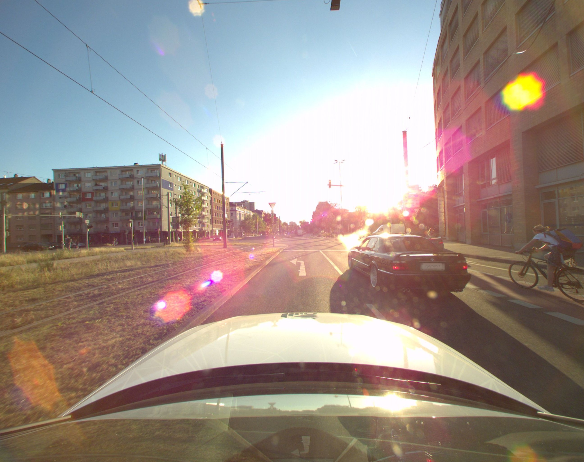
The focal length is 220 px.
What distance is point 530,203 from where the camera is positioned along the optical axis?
41.6 feet

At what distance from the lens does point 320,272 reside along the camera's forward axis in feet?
26.3

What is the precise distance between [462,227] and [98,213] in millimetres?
80436

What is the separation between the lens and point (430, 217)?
221 feet

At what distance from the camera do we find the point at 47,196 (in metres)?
60.3

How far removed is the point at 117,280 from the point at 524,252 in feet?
40.7

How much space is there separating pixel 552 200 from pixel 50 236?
320 ft

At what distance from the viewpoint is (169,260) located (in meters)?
13.6

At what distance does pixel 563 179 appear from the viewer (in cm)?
1112

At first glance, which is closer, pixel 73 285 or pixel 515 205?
pixel 73 285

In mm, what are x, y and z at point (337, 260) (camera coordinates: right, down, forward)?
(2085, 1551, 11056)

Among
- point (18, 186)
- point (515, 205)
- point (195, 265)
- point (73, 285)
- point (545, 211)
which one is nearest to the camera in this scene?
point (73, 285)

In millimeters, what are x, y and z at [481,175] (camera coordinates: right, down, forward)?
(15132, -4361, 17828)

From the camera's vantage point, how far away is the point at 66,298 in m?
5.68

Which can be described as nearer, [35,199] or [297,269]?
[297,269]

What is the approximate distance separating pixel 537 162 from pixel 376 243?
13962mm

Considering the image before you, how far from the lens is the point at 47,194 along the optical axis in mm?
60381

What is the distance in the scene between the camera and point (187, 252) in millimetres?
17295

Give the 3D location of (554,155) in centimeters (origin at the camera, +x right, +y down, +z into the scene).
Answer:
(1376, -391, 1162)

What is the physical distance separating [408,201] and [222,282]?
2115 centimetres

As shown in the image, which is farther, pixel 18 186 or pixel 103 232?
pixel 18 186

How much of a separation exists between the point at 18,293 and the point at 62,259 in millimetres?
12249

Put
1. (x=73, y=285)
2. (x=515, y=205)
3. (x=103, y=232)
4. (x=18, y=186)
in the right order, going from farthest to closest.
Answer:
(x=18, y=186) > (x=103, y=232) > (x=515, y=205) > (x=73, y=285)
